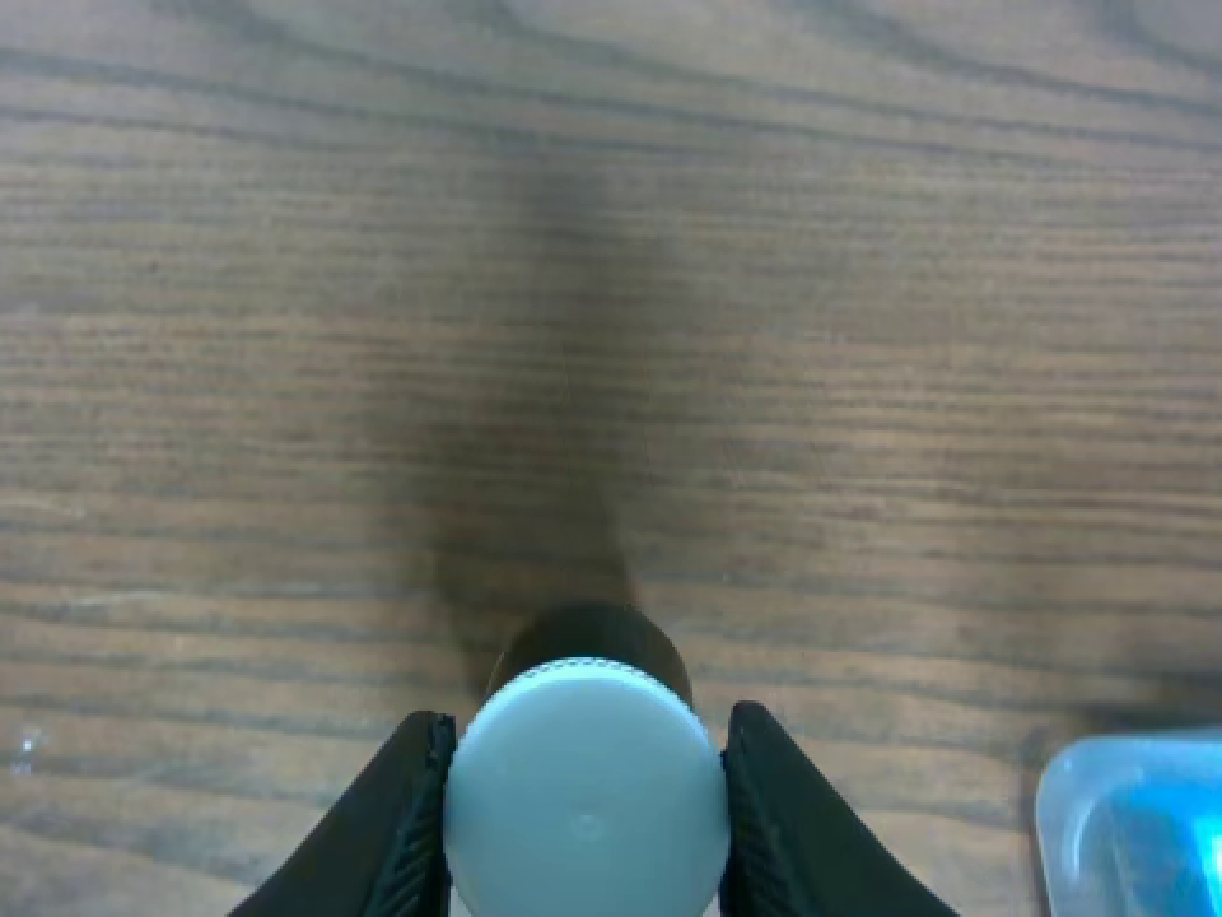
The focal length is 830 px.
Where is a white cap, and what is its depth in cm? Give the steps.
Pixel: (586, 831)
Edges: (446, 787), (724, 787)
Apparent size = 724 - 446 = 278 px
True size ≈ 2.9 cm
Depth = focal length × true size / apparent size = 830 × 2.9 / 278 = 8.7 cm
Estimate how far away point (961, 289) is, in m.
0.22
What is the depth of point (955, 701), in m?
0.20
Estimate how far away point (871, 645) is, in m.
0.20
